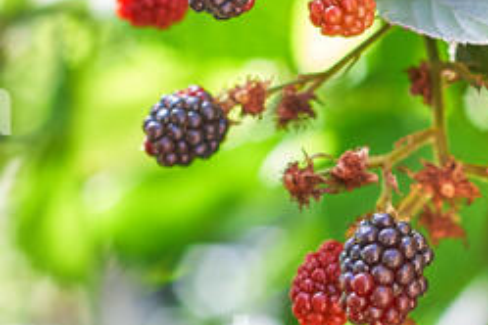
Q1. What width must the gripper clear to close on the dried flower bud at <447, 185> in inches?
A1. 0.5 inches

